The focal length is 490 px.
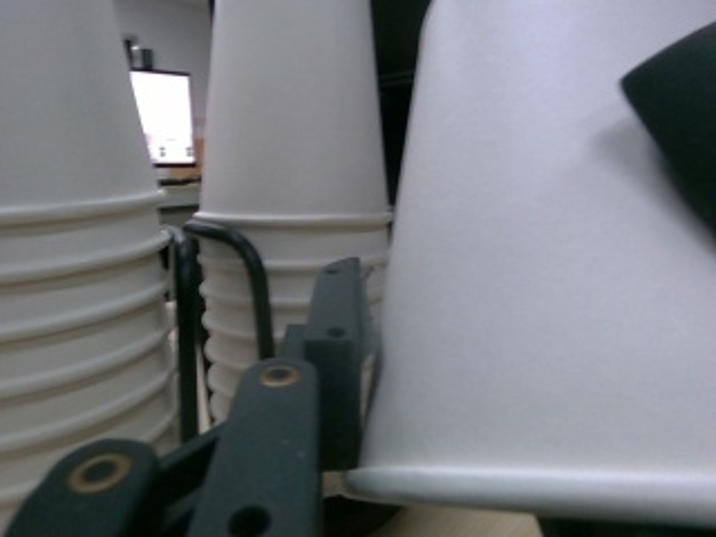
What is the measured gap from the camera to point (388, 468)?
2.96 inches

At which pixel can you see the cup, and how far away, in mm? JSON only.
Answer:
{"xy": [600, 336], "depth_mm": 67}

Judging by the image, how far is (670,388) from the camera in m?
0.06

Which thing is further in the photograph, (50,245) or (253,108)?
(253,108)

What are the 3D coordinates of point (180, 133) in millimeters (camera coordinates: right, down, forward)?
(-686, -523, 1870)

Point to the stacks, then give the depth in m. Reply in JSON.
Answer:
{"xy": [7, 278], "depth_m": 0.118}

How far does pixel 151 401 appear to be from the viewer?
154mm

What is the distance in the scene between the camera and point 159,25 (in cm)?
266.3

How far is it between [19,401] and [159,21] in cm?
306.7

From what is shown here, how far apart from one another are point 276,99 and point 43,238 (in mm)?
96

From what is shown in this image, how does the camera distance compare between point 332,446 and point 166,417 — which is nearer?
point 332,446

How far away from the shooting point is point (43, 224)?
123 mm

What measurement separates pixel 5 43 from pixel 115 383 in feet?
0.31

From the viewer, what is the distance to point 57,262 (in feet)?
0.41

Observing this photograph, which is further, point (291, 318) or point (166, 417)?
point (291, 318)

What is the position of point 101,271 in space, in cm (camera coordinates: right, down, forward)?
(-7.2, 0.1, 13.5)

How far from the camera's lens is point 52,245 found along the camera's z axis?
125mm

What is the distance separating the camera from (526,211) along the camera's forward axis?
0.08 meters

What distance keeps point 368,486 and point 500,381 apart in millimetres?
26
